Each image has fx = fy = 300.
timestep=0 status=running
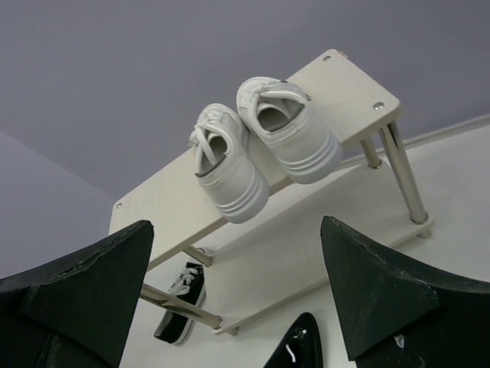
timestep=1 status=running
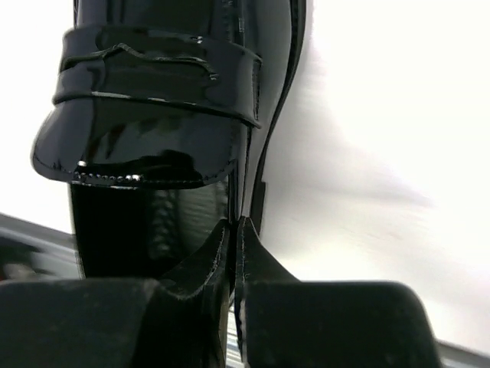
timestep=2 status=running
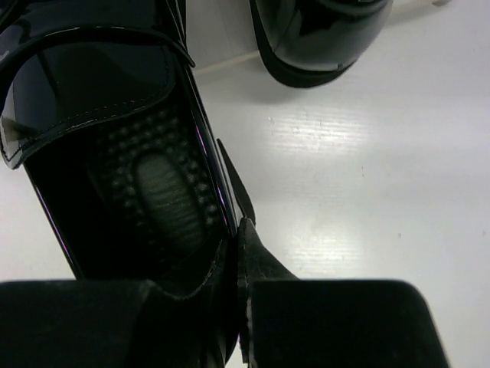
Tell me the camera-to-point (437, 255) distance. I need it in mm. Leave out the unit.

319

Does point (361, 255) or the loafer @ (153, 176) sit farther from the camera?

point (361, 255)

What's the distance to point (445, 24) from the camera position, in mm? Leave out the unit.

293

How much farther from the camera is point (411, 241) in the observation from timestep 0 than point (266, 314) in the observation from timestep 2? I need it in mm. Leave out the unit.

545

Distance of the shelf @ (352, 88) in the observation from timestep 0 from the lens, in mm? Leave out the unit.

385

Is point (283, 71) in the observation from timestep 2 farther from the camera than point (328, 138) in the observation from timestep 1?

yep

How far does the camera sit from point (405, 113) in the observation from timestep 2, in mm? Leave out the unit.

302

